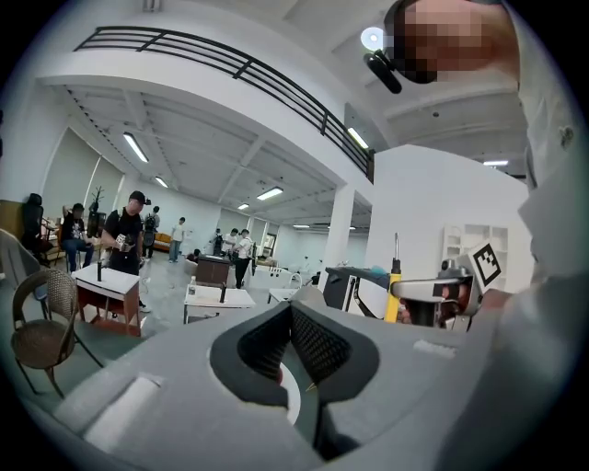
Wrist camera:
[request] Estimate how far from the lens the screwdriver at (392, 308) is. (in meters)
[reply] about 0.175 meters
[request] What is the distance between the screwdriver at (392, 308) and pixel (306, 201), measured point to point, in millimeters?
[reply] about 3724 millimeters
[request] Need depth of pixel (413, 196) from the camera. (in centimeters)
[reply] about 211.9 centimeters
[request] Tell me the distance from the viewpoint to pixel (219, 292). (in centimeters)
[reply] about 144.1 centimeters
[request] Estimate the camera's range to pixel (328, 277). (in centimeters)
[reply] about 158.9 centimeters
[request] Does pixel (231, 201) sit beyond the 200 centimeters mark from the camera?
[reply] yes
